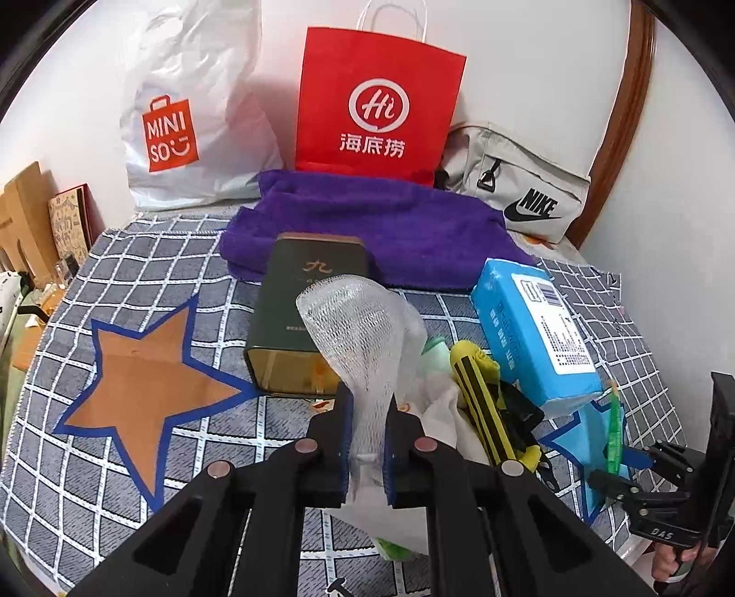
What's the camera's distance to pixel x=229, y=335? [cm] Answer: 21.9cm, roughly.
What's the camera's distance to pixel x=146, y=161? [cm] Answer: 25.6cm, roughly.
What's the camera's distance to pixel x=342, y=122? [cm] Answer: 33.4cm, roughly.
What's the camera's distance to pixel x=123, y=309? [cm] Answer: 21.2cm, roughly.
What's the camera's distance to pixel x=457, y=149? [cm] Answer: 41.4cm, roughly.
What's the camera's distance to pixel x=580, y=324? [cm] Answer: 30.3cm, roughly.
